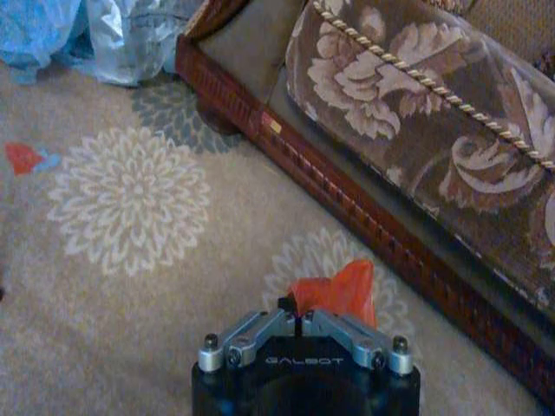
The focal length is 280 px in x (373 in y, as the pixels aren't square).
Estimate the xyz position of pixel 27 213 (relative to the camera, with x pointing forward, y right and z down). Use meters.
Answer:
(0.536, -0.488, 0.003)

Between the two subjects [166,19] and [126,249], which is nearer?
[126,249]

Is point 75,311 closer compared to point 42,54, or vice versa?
point 75,311

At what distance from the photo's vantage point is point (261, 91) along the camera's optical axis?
0.698m

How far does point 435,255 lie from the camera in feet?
2.272

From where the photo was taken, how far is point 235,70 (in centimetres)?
70.2

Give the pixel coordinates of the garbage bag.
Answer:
(336,290)

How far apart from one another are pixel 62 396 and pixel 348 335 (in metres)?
0.505

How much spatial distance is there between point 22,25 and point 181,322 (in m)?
0.626

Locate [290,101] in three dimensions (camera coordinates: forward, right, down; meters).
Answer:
(0.684, 0.022, -0.200)

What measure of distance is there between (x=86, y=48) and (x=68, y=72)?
6.6 cm

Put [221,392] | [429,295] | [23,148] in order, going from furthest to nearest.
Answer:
[429,295]
[23,148]
[221,392]

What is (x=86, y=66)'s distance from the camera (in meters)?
0.742

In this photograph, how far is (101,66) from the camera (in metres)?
0.730

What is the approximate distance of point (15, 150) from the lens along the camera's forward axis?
0.584 metres

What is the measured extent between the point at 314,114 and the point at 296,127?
13.3cm

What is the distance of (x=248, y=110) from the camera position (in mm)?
732

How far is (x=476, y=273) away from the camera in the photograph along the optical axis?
663 millimetres
